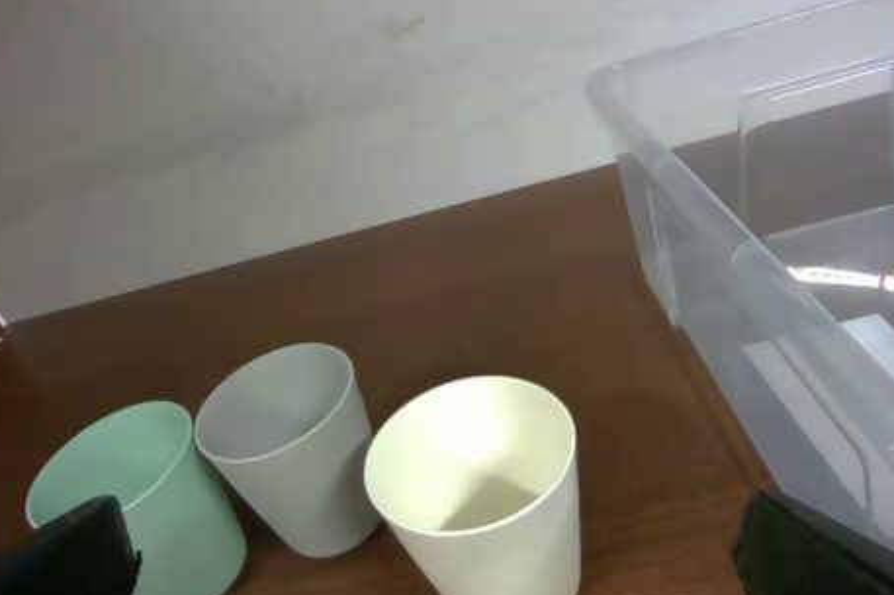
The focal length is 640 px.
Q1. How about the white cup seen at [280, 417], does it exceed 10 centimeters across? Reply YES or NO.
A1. NO.

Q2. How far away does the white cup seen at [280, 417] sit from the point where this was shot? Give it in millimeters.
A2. 332 millimeters.

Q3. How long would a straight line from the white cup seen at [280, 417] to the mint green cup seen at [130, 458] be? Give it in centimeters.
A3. 7.9 centimeters.

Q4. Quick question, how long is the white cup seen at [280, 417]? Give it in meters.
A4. 0.102 meters.

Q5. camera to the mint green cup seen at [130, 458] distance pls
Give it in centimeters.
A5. 32.5 centimeters.

